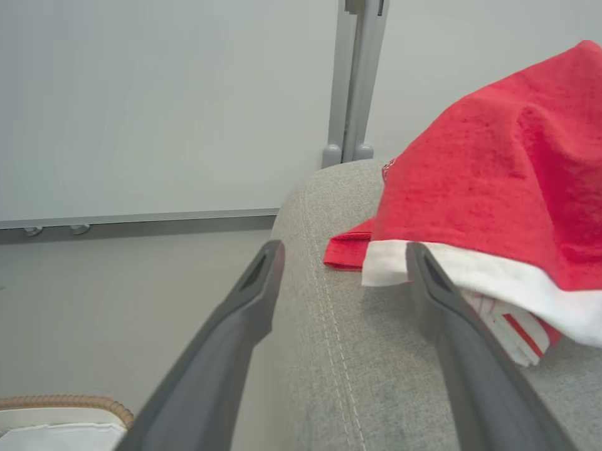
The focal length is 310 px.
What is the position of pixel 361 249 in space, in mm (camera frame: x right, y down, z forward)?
(49, 20, 244)

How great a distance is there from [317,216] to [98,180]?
519 millimetres

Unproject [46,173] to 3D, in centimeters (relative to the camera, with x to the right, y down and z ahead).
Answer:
(-46.6, -9.6, 60.1)

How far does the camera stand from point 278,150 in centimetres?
62.1

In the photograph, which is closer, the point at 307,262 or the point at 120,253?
the point at 307,262

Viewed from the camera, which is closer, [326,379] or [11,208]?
[326,379]

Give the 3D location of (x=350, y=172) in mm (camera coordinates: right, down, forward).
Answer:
(56, -60, 344)

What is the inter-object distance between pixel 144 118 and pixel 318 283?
18.86 inches

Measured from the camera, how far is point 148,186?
0.643m

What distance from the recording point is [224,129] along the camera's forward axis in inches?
22.99

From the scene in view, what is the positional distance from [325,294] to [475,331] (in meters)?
0.173

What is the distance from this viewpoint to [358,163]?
14.36 inches

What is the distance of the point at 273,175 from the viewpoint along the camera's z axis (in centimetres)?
65.7

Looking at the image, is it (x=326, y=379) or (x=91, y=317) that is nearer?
(x=326, y=379)

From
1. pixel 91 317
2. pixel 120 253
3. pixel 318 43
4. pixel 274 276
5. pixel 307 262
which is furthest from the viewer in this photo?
pixel 120 253

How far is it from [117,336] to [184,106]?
1.353ft

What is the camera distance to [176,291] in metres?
0.630

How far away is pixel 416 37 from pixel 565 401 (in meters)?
0.557

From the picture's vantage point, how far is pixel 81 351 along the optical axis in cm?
53.8

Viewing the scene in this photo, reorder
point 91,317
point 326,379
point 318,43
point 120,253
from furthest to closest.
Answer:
point 120,253 > point 91,317 > point 318,43 > point 326,379

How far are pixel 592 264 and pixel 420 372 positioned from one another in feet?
0.348

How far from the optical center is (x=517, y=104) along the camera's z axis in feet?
0.486

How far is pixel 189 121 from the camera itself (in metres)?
0.568
